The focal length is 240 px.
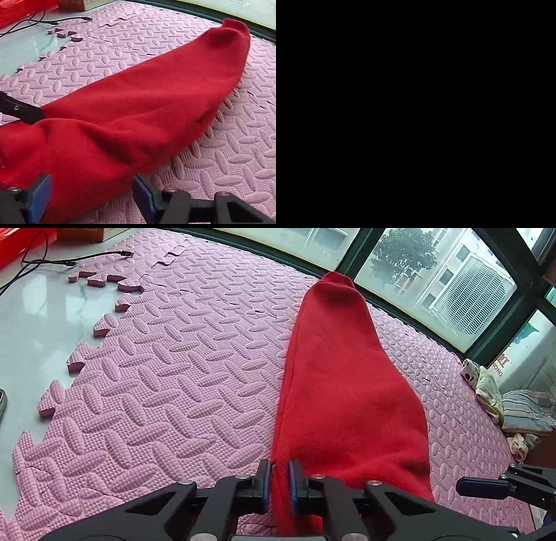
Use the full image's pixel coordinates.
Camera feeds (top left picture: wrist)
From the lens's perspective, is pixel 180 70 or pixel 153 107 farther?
pixel 180 70

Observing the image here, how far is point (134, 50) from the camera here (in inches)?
18.19

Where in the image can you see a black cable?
(3,34)

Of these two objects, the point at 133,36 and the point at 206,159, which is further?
the point at 133,36

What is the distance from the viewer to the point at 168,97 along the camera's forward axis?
0.843 feet

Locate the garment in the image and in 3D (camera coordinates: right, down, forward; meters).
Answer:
(124,123), at (-0.013, 0.010, 0.230)

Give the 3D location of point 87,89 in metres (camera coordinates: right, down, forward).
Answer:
(-0.062, -0.029, 0.292)

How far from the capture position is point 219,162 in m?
0.254

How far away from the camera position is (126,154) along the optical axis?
0.655ft

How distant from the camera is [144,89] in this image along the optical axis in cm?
29.2

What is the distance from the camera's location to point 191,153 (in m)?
0.265

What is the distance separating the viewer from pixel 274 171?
24.4cm

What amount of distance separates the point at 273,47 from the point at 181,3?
0.329 meters

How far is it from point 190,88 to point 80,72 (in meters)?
0.199

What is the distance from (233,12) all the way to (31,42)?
1.857 ft

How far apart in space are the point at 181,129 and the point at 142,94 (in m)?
0.064

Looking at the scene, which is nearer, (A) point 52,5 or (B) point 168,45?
(B) point 168,45

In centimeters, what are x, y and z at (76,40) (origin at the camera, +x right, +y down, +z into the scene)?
(-13.6, -16.5, 52.3)

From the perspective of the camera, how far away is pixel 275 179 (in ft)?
0.772
